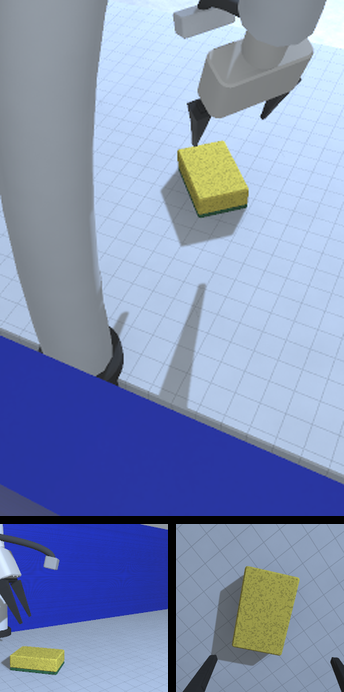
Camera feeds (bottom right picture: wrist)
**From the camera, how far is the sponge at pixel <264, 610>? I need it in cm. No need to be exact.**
That's 18 centimeters.

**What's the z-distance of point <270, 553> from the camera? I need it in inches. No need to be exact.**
I'd say 8 inches.

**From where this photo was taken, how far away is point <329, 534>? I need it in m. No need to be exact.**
It's about 0.20 meters away.

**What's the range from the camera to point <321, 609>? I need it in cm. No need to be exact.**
21 centimeters.

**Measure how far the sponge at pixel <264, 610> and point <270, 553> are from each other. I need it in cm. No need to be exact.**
Looks like 8 centimeters.

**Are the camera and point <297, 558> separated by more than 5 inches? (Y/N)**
Y.

